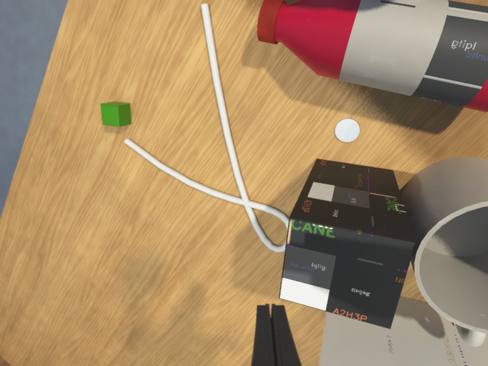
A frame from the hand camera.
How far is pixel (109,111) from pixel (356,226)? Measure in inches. Approx. 11 inches
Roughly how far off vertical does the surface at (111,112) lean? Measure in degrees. Approx. 90°
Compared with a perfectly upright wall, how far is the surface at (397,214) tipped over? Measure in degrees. Approx. 0°
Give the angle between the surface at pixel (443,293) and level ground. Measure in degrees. Approx. 90°
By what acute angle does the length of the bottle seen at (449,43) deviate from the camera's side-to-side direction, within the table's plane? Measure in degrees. Approx. 11°
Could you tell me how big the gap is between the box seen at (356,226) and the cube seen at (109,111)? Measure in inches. Approx. 8 inches
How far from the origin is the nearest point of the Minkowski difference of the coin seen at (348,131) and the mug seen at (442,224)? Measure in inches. Approx. 2 inches
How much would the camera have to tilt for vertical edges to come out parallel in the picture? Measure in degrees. Approx. 63°
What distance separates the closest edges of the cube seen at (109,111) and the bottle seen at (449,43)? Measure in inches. Approx. 6 inches
